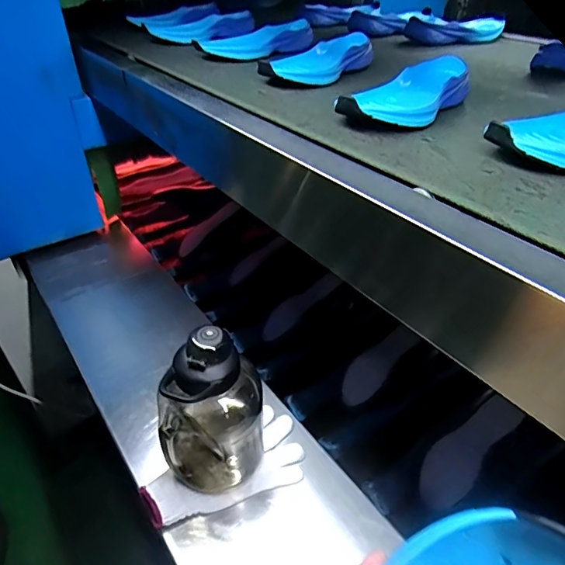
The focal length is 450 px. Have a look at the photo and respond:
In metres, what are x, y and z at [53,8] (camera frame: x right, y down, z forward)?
(-0.457, -0.547, 0.902)

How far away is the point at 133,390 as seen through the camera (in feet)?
2.346

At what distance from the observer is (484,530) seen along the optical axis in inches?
7.56

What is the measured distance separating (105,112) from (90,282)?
0.329 meters

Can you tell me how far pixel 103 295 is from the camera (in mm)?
886

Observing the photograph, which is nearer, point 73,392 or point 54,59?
point 54,59

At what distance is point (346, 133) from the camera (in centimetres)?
49.9

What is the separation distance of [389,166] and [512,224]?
13.0 centimetres

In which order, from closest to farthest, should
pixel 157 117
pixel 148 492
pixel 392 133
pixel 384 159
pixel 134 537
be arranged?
pixel 384 159 < pixel 392 133 < pixel 148 492 < pixel 157 117 < pixel 134 537

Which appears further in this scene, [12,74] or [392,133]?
[12,74]

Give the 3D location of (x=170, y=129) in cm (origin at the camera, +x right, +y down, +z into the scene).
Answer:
(-16.0, -21.8, 64.2)

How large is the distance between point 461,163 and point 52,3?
0.884 meters

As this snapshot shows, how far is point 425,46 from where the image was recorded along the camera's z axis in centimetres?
89.1

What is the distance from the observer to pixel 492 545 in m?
0.192

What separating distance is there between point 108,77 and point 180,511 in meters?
0.667

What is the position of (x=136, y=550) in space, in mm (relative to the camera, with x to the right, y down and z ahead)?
(-437, 800, 1347)

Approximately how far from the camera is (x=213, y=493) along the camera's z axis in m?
0.574

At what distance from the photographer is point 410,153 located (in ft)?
1.491

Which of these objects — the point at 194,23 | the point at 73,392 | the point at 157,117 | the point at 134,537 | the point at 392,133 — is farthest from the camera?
the point at 134,537

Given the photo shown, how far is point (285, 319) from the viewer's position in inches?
34.24

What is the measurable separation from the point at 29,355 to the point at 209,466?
666 millimetres

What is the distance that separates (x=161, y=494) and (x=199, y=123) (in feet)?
1.545

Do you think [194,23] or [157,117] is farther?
[194,23]
